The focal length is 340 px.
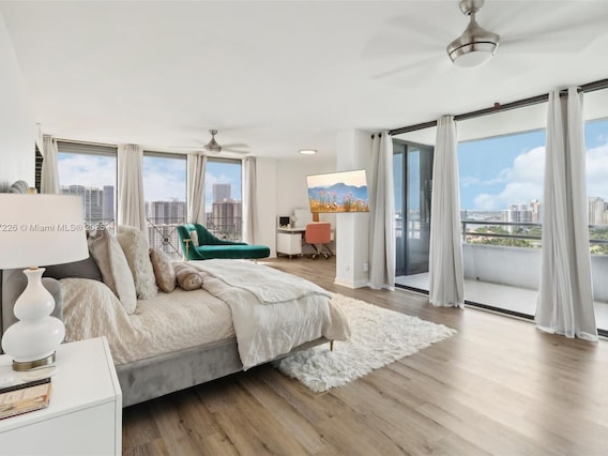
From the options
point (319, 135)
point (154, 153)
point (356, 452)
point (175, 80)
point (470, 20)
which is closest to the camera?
point (356, 452)

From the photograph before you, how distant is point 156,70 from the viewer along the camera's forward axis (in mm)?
2947

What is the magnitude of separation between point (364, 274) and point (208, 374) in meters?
3.51

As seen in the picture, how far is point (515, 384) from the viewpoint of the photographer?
2.33 m

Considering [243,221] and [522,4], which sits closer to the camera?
[522,4]

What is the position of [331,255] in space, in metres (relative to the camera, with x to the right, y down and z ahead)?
(0.69, 0.69, 8.54)

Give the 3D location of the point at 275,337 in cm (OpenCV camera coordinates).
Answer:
(-20, 77, 237)

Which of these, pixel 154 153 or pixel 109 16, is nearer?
pixel 109 16

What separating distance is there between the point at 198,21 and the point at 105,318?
190 cm

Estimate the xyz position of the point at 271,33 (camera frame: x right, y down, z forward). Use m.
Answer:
(-0.22, -1.33, 2.33)

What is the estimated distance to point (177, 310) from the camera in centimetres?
220

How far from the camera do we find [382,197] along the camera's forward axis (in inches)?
200

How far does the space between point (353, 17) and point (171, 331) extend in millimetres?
2235

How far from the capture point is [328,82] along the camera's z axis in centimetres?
320

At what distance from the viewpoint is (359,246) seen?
17.1 ft

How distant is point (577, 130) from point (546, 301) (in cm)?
169

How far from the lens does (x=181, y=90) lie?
11.3 feet

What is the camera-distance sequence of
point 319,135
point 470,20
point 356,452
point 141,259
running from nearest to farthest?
point 356,452 → point 470,20 → point 141,259 → point 319,135

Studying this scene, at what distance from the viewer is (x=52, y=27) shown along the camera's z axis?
2287mm

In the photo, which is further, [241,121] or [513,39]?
[241,121]

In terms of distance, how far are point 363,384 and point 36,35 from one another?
3.33 meters

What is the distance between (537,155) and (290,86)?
3151mm

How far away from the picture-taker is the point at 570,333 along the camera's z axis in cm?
319
